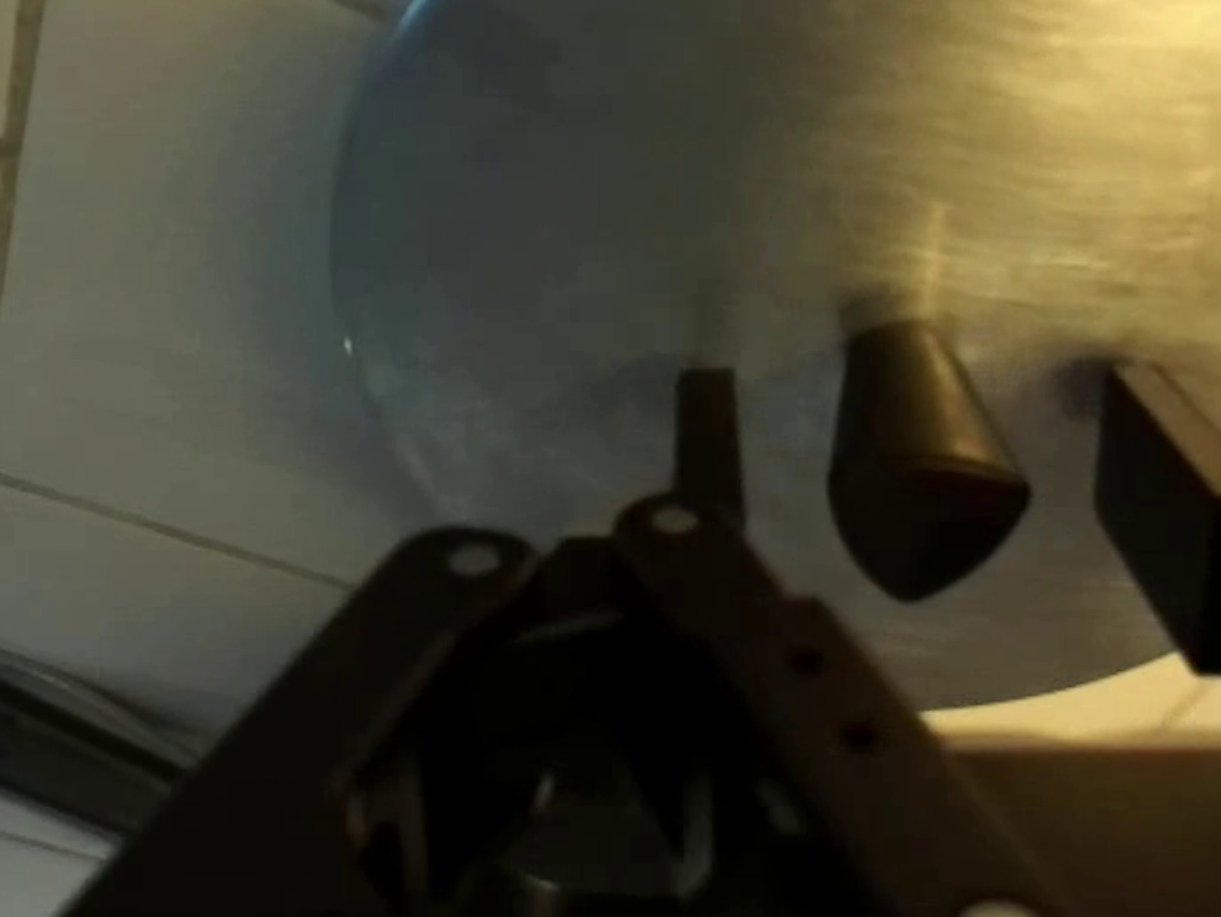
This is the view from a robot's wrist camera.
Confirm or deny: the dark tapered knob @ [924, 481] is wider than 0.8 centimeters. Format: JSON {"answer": true}
